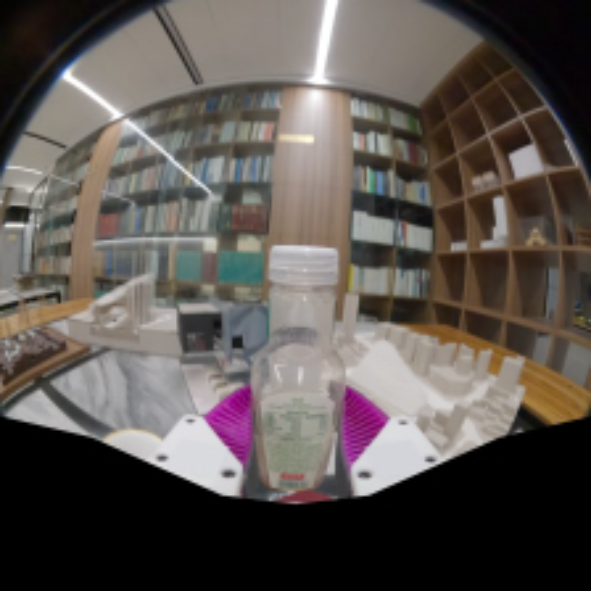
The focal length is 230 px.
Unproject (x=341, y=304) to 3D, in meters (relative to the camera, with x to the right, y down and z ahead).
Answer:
(0.427, 0.093, 2.129)

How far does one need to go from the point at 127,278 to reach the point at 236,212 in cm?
144.5

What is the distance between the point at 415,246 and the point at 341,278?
2.837 feet

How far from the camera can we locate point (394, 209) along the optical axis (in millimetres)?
2615

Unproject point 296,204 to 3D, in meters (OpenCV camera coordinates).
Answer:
(0.009, -0.830, 2.015)

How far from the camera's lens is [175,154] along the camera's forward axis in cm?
191.5

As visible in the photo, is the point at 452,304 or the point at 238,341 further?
the point at 452,304

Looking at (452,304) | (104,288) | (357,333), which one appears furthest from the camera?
(104,288)

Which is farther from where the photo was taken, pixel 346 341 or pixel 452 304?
pixel 452 304

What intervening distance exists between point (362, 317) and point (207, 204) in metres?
1.864

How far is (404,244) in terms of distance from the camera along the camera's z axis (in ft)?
6.866

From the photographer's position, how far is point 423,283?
7.107 feet

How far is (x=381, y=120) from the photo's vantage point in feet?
6.245

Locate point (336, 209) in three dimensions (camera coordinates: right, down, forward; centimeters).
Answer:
(37.7, -79.1, 202.8)

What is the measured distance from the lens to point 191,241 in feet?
6.974

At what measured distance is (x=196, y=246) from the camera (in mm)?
2135

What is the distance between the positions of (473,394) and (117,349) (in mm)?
1119

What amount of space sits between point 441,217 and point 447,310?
1008 millimetres

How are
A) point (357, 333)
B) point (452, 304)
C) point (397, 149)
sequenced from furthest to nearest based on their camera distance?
point (397, 149), point (452, 304), point (357, 333)

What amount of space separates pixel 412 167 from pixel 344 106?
104.2cm

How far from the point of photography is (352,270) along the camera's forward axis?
2.099 m

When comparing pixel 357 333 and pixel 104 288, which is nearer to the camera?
pixel 357 333

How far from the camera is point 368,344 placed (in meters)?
0.933
